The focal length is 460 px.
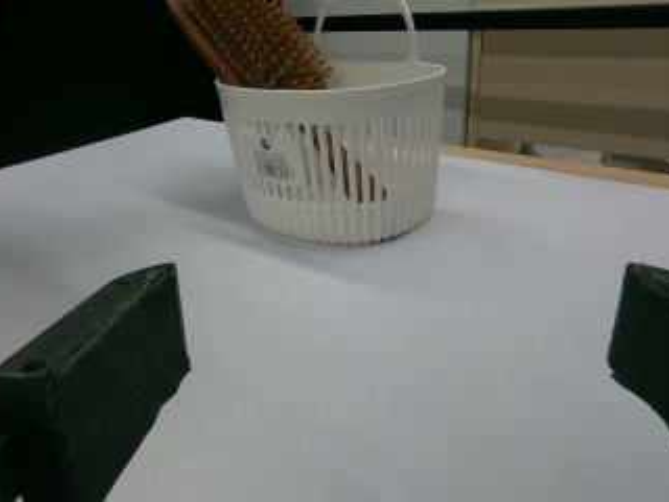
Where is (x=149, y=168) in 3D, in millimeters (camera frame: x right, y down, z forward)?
(-193, -87, 483)

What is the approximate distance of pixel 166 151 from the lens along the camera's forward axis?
536 millimetres

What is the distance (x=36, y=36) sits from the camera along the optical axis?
783mm

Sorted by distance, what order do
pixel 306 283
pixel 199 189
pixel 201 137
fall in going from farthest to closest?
pixel 201 137
pixel 199 189
pixel 306 283

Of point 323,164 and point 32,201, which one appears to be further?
point 32,201

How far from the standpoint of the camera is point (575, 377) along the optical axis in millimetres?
188

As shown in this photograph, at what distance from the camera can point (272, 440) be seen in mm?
175

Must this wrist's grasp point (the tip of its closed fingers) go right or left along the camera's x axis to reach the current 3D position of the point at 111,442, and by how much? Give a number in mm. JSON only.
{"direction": "left", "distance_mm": 47}

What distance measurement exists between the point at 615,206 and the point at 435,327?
203mm

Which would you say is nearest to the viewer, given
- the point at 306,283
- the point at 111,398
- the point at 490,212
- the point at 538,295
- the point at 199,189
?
the point at 111,398

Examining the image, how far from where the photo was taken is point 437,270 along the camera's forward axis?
27.0 centimetres

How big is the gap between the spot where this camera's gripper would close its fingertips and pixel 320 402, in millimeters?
98

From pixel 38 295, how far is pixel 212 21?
21.2 cm

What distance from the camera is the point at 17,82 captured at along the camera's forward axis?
2.508 ft

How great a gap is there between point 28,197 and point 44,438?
453 millimetres

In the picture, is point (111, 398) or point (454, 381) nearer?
point (111, 398)

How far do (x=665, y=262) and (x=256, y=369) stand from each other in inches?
9.41

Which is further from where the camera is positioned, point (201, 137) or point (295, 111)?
point (201, 137)

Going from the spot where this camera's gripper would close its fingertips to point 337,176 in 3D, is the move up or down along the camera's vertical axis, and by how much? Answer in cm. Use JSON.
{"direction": "up", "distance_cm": 5.1}

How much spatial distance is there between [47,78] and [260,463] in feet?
2.887

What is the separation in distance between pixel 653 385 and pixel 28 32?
0.973 metres

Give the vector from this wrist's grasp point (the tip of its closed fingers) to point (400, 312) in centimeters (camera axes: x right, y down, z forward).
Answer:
(2.1, 2.6, 12.5)

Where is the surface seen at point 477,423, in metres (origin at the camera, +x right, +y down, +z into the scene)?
(0.055, 0.067, 0.173)

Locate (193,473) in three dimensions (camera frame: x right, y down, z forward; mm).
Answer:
(-51, 80, 165)

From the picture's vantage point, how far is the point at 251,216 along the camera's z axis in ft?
1.179

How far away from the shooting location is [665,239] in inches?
10.95

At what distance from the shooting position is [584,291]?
23.9cm
